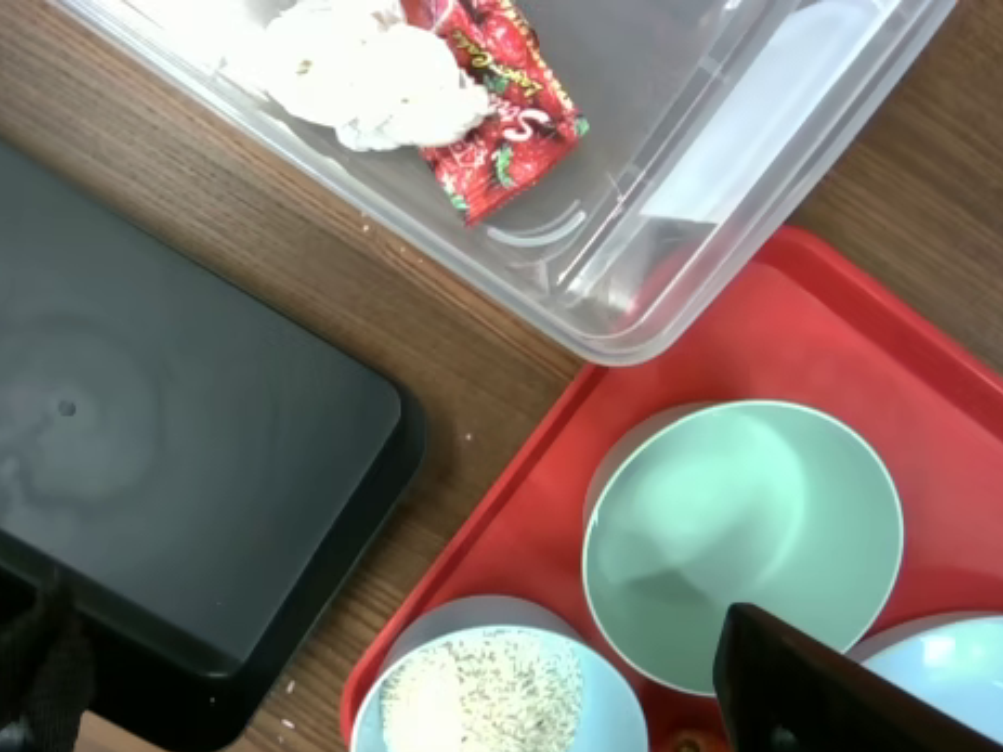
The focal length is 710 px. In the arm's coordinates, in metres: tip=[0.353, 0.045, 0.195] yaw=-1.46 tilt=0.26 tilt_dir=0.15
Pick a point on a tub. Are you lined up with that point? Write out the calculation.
Tub: pixel (748, 176)
Spot straight below the gripper: (405, 378)
Error right in the image ~ 0.095 m
Error up in the image ~ 0.075 m
Image right, in the arm's axes = (cos(yaw), sin(yaw)) = (cos(-1.46), sin(-1.46)) = (0.111, -0.994)
Image up, in the arm's axes = (-sin(yaw), cos(yaw)) = (0.994, 0.111)
Move = error right * image right + error up * image up = 0.095 * (0.111, -0.994) + 0.075 * (0.994, 0.111) = (0.085, -0.086) m
New position = tip + move = (0.353, 0.045) + (0.085, -0.086) = (0.438, -0.041) m
Distance to move = sqrt(0.085**2 + (-0.086)**2) = 0.121 m
Lined up (within 0.02 m)? 0.121 >= 0.02, so no
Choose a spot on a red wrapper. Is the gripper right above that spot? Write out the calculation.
Red wrapper: pixel (505, 113)
Spot straight below the gripper: (405, 378)
Error right in the image ~ 0.034 m
Error up in the image ~ 0.102 m
Image right, in the arm's axes = (cos(yaw), sin(yaw)) = (cos(-1.46), sin(-1.46)) = (0.111, -0.994)
Image up, in the arm's axes = (-sin(yaw), cos(yaw)) = (0.994, 0.111)
Move = error right * image right + error up * image up = 0.034 * (0.111, -0.994) + 0.102 * (0.994, 0.111) = (0.105, -0.022) m
New position = tip + move = (0.353, 0.045) + (0.105, -0.022) = (0.458, 0.023) m
Distance to move = sqrt(0.105**2 + (-0.022)**2) = 0.107 m
Lined up (within 0.02 m)? 0.107 >= 0.02, so no
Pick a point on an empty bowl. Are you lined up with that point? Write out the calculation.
Empty bowl: pixel (744, 540)
Spot straight below the gripper: (405, 378)
Error right in the image ~ 0.151 m
Error up in the image ~ -0.070 m
Image right, in the arm's axes = (cos(yaw), sin(yaw)) = (cos(-1.46), sin(-1.46)) = (0.111, -0.994)
Image up, in the arm's axes = (-sin(yaw), cos(yaw)) = (0.994, 0.111)
Move = error right * image right + error up * image up = 0.151 * (0.111, -0.994) + (-0.070) * (0.994, 0.111) = (-0.053, -0.158) m
New position = tip + move = (0.353, 0.045) + (-0.053, -0.158) = (0.300, -0.113) m
Distance to move = sqrt((-0.053)**2 + (-0.158)**2) = 0.167 m
Lined up (within 0.02 m)? 0.167 >= 0.02, so no
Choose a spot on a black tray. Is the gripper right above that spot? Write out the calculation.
Black tray: pixel (53, 391)
Spot straight below the gripper: (405, 378)
Error right in the image ~ -0.150 m
Error up in the image ~ -0.006 m
Image right, in the arm's axes = (cos(yaw), sin(yaw)) = (cos(-1.46), sin(-1.46)) = (0.111, -0.994)
Image up, in the arm's axes = (-sin(yaw), cos(yaw)) = (0.994, 0.111)
Move = error right * image right + error up * image up = -0.150 * (0.111, -0.994) + (-0.006) * (0.994, 0.111) = (-0.023, 0.148) m
New position = tip + move = (0.353, 0.045) + (-0.023, 0.148) = (0.330, 0.193) m
Distance to move = sqrt((-0.023)**2 + 0.148**2) = 0.150 m
Lined up (within 0.02 m)? 0.150 >= 0.02, so no
